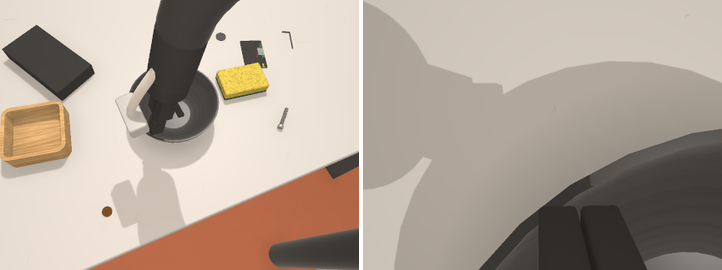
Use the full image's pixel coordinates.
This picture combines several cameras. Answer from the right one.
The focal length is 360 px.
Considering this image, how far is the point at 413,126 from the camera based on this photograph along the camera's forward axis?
0.144 meters

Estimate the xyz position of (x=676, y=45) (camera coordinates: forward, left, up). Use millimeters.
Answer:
(140, -52, 35)

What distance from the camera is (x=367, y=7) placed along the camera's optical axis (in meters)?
0.140

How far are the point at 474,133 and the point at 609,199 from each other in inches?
2.32

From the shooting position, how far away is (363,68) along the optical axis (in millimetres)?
142

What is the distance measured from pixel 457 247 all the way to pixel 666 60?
0.366ft

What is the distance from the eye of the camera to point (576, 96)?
0.142m

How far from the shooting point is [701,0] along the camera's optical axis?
13.9 cm

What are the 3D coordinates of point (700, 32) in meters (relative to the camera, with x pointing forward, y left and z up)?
(0.140, -0.061, 0.039)

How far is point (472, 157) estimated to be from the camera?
145 mm

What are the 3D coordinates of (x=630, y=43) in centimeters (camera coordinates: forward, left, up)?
(14.0, -3.4, 3.5)

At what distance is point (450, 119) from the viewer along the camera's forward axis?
0.471 ft

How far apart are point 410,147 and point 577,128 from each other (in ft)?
0.220

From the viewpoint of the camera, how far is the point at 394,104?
0.143 metres

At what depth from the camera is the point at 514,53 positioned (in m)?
0.141
